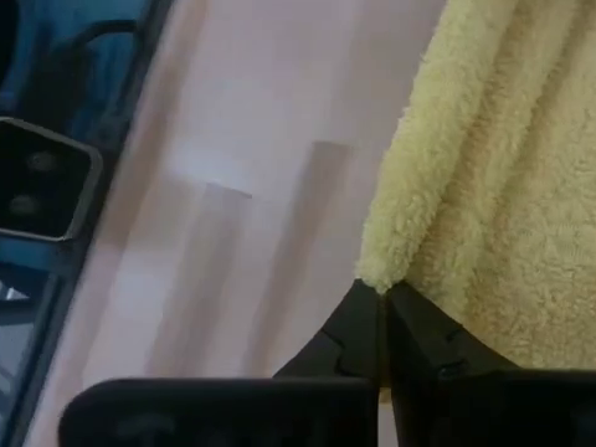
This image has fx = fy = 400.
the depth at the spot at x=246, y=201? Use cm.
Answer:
about 15.6 cm
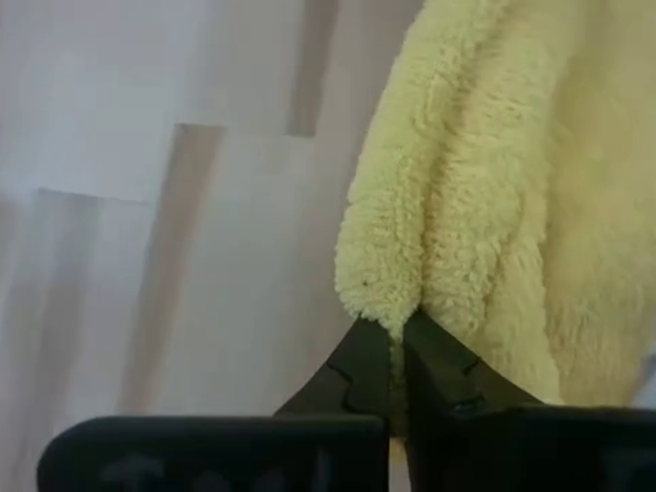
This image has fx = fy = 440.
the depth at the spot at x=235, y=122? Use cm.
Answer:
about 12.8 cm
